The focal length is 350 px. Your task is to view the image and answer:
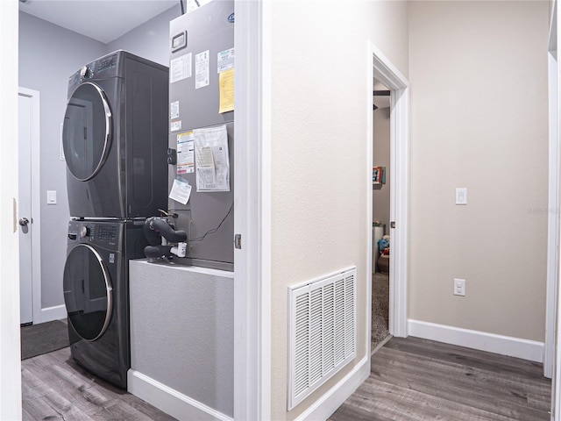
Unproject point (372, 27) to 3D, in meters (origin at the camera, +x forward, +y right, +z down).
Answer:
(2.18, 0.58, -1.15)

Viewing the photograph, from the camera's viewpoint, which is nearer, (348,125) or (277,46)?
(277,46)

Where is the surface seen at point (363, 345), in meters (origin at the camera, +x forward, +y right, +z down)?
(2.09, 0.50, 0.81)

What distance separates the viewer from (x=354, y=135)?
198cm

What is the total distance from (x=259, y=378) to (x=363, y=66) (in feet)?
5.79

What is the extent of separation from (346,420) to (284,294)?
793 mm

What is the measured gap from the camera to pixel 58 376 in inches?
83.0

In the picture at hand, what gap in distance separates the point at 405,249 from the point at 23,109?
3.46 metres

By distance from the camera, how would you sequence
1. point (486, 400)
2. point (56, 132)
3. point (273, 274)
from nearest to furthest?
point (273, 274)
point (486, 400)
point (56, 132)

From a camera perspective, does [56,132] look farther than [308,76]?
Yes

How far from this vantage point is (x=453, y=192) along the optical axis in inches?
104

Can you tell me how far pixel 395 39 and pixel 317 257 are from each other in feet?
6.10

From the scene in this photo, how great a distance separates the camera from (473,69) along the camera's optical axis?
8.41ft

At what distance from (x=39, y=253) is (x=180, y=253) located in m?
2.14

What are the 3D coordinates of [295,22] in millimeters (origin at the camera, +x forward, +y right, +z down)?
(1483, 66, -804)

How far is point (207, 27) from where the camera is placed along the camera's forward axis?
5.41ft

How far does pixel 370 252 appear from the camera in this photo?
2152 mm

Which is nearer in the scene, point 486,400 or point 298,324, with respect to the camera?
point 298,324

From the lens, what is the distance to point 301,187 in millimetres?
1525

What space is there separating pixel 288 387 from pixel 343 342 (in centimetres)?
48

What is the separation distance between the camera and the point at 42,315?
311 centimetres

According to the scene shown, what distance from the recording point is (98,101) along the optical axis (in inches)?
76.8

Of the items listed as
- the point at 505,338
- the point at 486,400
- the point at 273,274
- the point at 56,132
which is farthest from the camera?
the point at 56,132
